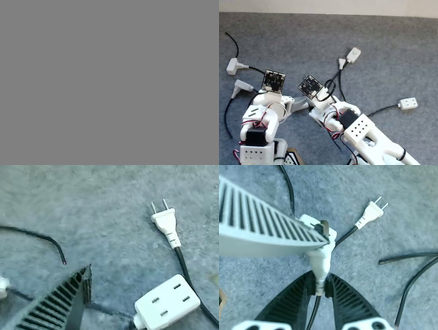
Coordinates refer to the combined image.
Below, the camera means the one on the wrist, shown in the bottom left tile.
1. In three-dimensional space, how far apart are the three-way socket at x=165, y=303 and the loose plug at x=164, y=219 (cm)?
9.8
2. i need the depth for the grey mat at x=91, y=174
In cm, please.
33.2
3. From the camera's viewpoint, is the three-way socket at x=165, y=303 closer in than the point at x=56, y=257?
yep
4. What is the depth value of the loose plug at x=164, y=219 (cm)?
26.2
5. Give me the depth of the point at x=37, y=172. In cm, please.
34.4
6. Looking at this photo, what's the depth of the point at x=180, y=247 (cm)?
25.6
